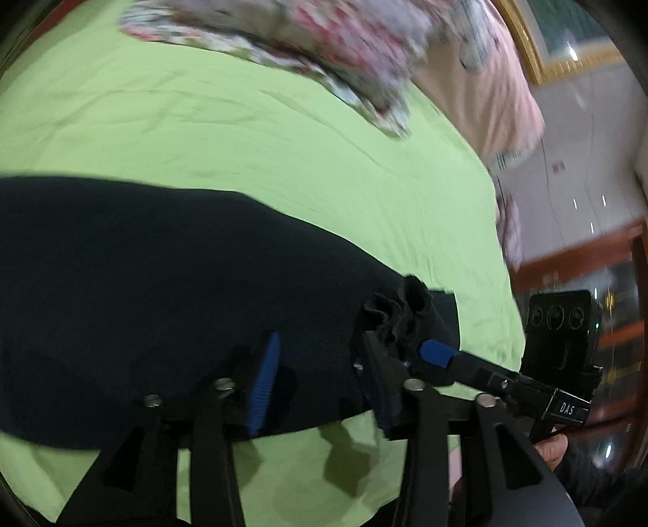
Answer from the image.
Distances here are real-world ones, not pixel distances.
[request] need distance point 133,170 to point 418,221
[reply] About 13.8 in.
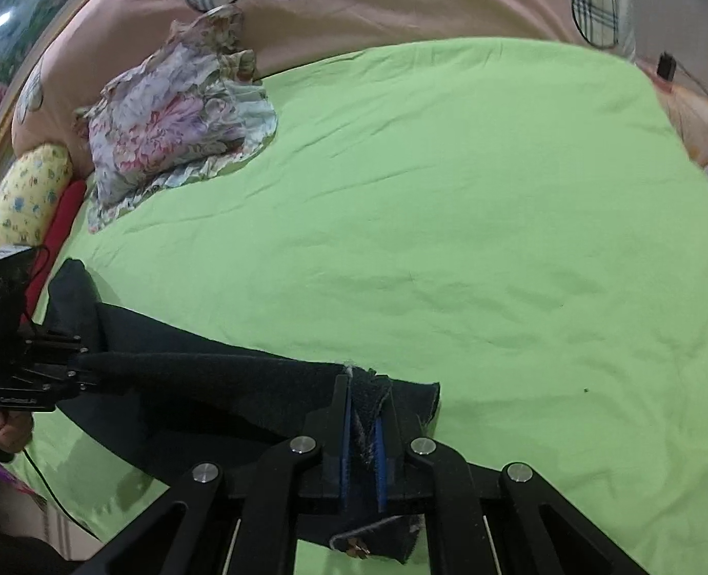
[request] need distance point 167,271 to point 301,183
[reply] About 8.0 in.
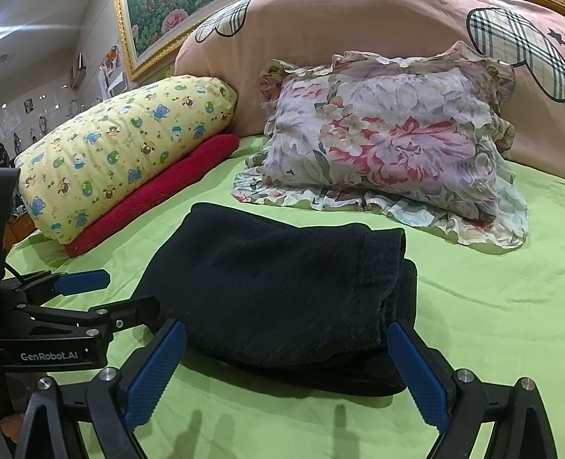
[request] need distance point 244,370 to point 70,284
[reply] About 6.9 in.
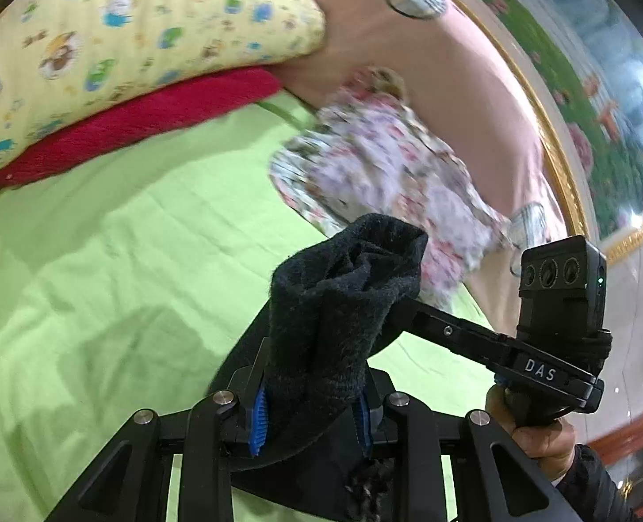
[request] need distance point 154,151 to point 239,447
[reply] About 12.1 in.
